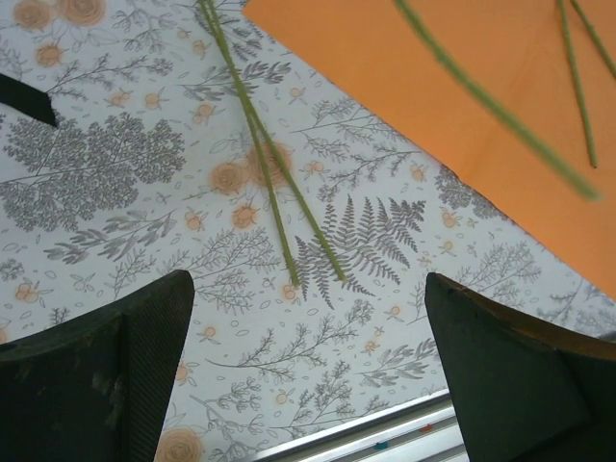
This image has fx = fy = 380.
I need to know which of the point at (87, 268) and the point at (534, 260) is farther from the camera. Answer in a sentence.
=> The point at (534, 260) is the more distant one.
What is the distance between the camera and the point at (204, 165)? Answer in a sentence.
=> The point at (204, 165) sits about 13.7 in away.
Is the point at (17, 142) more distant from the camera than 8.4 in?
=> Yep
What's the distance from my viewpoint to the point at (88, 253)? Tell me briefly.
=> Around 12.6 in.
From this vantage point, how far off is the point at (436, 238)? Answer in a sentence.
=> It's roughly 15.3 in from the lens.
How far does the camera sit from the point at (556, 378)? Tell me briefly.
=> Close to 2.7 in.
